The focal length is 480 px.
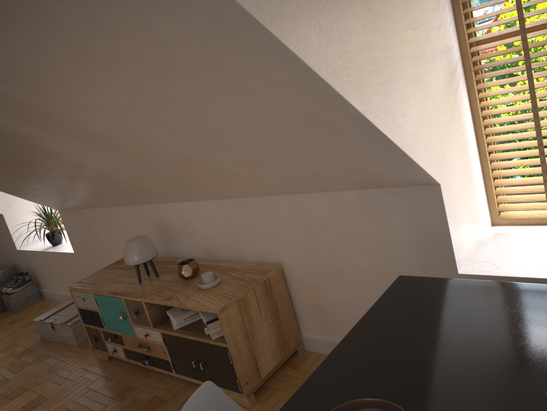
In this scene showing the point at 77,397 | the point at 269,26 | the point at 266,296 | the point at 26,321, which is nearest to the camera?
the point at 269,26

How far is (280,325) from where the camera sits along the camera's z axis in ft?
9.97

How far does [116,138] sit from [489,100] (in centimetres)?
197

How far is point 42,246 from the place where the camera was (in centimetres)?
567

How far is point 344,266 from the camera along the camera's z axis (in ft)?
9.10

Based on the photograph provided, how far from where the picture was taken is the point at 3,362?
14.3 feet

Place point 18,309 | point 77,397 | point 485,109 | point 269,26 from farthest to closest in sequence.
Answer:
1. point 18,309
2. point 77,397
3. point 485,109
4. point 269,26

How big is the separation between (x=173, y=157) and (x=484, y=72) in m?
1.75

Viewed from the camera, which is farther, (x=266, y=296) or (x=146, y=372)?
(x=146, y=372)

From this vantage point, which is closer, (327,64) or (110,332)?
(327,64)

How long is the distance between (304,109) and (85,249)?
3644mm

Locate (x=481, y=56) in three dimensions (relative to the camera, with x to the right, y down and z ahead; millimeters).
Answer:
(1082, -774, 2453)

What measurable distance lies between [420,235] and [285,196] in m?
0.83

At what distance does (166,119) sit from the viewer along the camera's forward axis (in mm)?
2109

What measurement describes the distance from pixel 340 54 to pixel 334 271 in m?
1.51

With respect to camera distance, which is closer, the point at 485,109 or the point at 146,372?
the point at 485,109

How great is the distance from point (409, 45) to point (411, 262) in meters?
1.09

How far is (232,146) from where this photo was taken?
2267 mm

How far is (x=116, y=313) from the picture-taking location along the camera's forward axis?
345 cm

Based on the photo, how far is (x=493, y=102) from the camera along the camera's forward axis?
2495mm

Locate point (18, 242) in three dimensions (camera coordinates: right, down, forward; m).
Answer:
(-3.12, 0.45, 5.88)

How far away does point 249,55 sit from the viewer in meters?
1.49

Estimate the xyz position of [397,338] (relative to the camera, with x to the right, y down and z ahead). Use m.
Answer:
(0.37, 0.39, 1.45)
